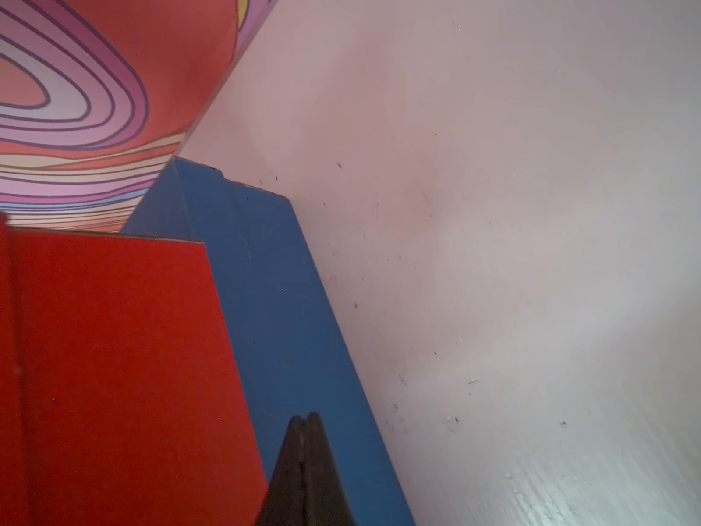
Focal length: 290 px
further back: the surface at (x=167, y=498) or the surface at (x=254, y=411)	the surface at (x=254, y=411)
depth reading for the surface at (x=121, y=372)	10.0cm
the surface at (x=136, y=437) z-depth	9.6cm
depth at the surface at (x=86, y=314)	9.8cm
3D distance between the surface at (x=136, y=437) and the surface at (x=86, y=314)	4.6cm
